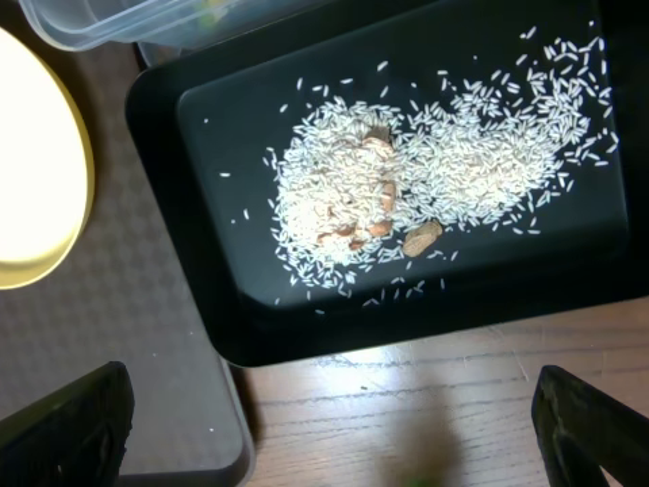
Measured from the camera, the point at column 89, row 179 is 29 centimetres away.
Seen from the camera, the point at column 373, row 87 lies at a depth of 25 centimetres.
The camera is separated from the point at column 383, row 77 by 25 centimetres.
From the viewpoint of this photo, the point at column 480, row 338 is 29 centimetres away.
